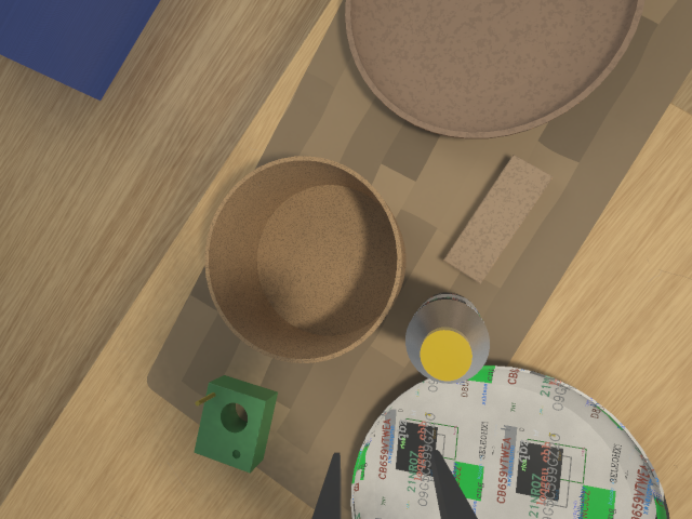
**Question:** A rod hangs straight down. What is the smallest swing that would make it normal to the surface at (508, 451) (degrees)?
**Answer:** 0°

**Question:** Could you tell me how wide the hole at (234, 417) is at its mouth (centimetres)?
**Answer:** 2.8 centimeters

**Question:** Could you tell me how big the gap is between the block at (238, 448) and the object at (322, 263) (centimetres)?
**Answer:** 6.2 centimeters

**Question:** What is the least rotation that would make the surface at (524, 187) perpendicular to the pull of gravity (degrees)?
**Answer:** 0°

